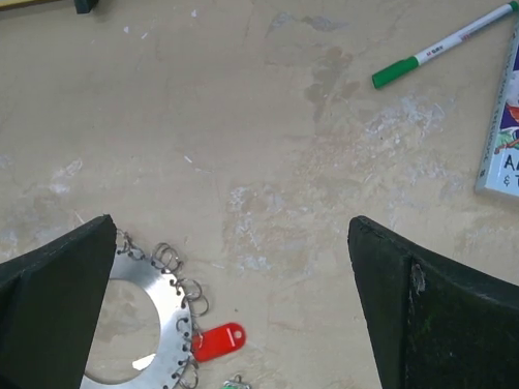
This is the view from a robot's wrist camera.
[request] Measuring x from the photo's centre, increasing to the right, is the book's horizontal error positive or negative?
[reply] Positive.
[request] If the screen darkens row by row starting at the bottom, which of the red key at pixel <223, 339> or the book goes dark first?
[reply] The red key.
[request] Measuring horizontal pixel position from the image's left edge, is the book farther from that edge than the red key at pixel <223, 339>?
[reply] Yes.
